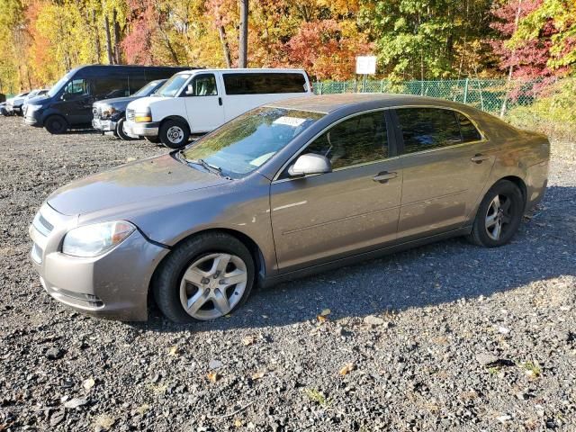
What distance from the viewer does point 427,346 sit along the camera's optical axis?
3.29 metres

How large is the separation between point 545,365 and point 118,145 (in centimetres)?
1191

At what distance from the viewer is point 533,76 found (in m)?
18.0

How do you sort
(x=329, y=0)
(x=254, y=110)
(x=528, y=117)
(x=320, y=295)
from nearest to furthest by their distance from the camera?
(x=320, y=295) < (x=254, y=110) < (x=528, y=117) < (x=329, y=0)

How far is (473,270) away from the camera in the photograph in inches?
175

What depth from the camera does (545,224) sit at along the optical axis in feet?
18.8

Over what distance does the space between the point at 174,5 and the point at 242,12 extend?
18.1 metres

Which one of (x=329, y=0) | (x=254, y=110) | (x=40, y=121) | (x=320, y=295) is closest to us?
(x=320, y=295)

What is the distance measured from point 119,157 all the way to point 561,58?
46.7ft

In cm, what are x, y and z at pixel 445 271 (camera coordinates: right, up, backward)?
(143, -50, -444)

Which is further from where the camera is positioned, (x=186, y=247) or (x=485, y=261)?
(x=485, y=261)

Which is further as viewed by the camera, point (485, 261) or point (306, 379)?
point (485, 261)

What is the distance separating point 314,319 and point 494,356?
123cm

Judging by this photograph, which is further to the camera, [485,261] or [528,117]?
[528,117]

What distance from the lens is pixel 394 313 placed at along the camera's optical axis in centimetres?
370

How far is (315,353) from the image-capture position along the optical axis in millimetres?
3195

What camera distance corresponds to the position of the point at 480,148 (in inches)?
183

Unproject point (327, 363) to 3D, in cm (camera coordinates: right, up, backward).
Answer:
(25, -93, -309)

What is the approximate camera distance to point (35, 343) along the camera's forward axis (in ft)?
10.6

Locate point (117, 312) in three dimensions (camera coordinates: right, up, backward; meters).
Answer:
(-1.14, -0.65, -3.26)

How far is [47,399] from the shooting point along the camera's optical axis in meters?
2.72

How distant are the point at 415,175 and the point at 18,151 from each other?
35.8ft

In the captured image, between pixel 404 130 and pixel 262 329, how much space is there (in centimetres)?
212
